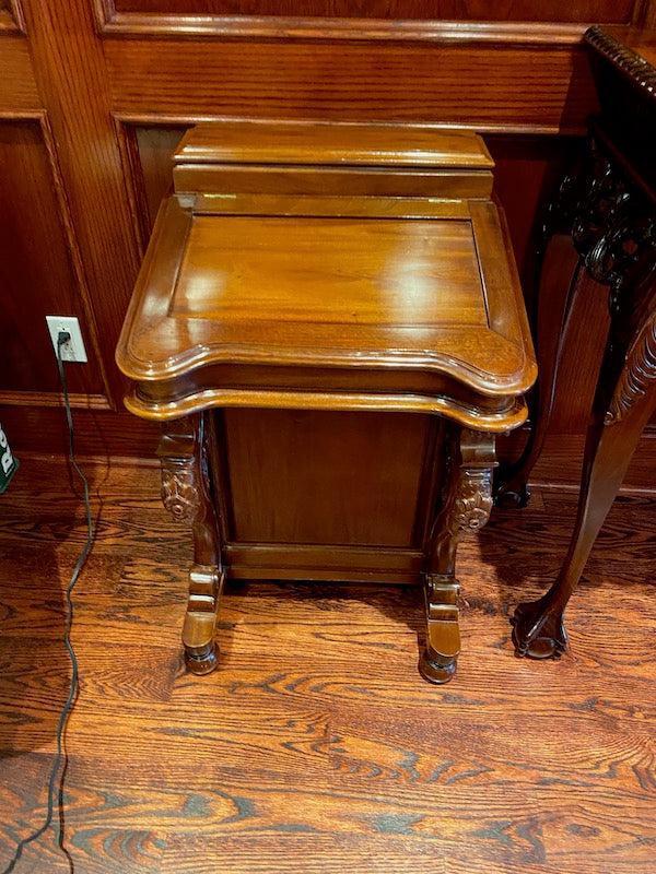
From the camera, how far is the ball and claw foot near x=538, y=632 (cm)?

170.9 centimeters

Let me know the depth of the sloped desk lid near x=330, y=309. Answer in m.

1.349 meters

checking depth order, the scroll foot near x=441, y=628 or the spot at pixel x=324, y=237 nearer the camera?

the spot at pixel x=324, y=237

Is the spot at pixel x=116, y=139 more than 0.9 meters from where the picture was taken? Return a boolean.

true

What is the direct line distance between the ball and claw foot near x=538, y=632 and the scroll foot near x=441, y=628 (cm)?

16.0 centimeters

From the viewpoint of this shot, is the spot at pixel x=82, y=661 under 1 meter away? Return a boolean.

false

